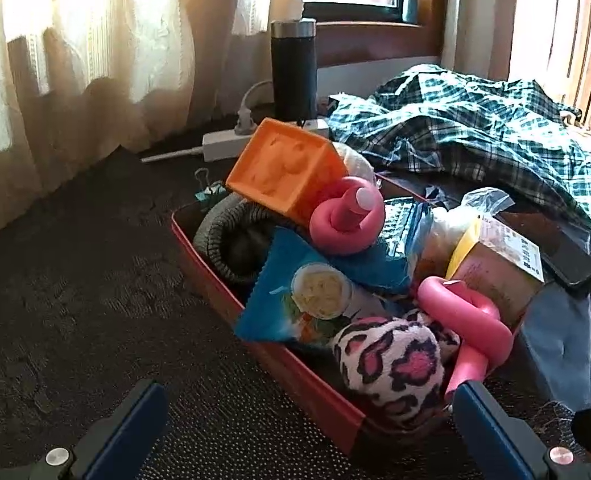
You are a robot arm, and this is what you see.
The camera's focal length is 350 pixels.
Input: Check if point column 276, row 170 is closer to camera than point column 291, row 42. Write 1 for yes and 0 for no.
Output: 1
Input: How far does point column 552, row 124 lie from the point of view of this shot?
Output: 53.5 centimetres
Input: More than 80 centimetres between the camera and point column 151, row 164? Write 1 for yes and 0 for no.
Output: 0
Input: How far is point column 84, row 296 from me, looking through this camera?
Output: 28.4 centimetres
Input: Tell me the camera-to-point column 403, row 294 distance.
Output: 17.4 centimetres
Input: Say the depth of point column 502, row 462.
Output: 6.4 centimetres
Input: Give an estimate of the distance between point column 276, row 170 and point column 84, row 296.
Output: 21.9 centimetres
